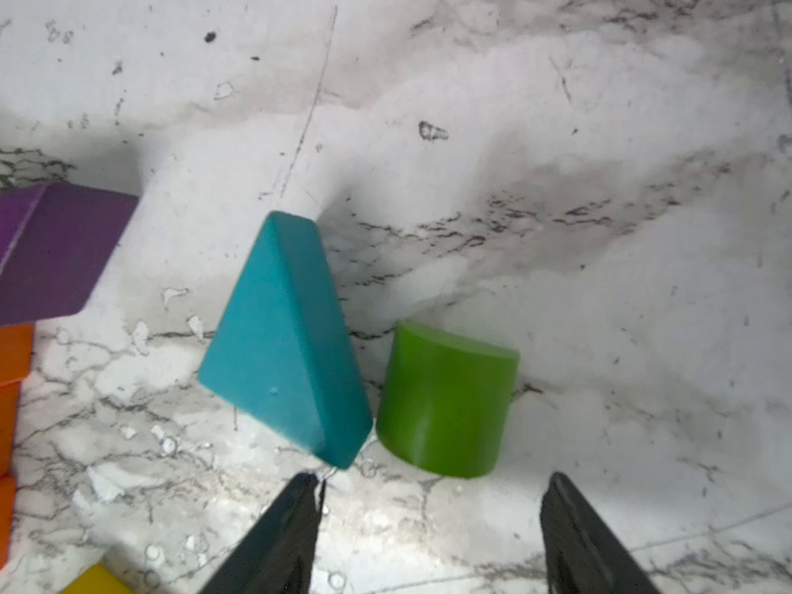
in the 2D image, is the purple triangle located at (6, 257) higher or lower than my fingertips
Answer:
Higher.
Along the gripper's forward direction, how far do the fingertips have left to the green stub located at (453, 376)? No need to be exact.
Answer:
About 0.02 metres.
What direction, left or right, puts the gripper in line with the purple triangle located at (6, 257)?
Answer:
Left.
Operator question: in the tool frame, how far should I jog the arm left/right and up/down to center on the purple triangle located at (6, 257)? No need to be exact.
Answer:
0.11 metres left, 0.04 metres up.
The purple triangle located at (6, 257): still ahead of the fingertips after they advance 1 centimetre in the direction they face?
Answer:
Yes.
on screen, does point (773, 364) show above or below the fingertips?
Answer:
Above.
